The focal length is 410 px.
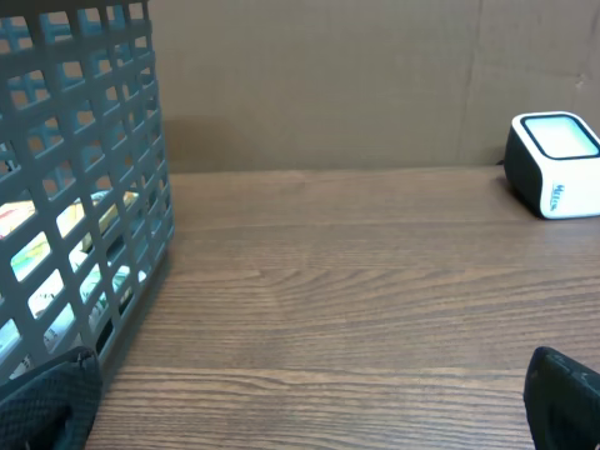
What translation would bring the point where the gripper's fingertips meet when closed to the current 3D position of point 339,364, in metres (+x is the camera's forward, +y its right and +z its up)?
(0.207, 0.029, -0.070)

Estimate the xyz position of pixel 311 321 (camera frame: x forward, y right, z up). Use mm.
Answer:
(342, 10, -81)

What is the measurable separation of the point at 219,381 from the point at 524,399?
24.7cm

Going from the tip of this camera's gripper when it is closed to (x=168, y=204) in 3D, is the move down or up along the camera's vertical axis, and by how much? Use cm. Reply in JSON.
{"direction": "up", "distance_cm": 5.3}

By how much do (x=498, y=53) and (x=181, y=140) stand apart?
1.512 feet

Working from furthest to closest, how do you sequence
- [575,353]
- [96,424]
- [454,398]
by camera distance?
[575,353] → [454,398] → [96,424]

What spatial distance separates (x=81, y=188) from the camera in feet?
0.731

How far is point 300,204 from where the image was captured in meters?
0.527

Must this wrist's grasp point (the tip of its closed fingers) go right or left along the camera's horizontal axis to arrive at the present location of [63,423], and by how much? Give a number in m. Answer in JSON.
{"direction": "left", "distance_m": 0.046}

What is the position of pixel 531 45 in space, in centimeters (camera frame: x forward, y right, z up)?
(51.6, 30.0, 23.2)

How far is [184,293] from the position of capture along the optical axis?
0.386 meters

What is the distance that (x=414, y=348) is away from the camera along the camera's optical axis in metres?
0.311

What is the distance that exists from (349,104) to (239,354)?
0.393 meters

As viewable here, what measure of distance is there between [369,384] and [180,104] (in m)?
0.478

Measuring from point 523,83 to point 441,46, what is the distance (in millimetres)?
124

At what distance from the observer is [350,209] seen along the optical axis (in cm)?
50.9

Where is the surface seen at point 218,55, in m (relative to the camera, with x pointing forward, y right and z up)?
(0.557, -0.112, 0.232)

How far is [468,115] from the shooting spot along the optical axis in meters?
0.568

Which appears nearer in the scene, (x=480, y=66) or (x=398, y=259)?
(x=398, y=259)

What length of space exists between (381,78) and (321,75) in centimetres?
8.2

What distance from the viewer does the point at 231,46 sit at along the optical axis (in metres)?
0.549

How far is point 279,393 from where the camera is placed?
0.284 metres

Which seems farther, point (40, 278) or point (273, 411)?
point (273, 411)

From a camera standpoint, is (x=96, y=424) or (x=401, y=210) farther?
(x=401, y=210)

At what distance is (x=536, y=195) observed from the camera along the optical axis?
1.488ft

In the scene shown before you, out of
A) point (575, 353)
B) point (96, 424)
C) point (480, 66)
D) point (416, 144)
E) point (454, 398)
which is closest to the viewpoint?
point (96, 424)

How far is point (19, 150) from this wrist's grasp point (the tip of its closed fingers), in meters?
0.153
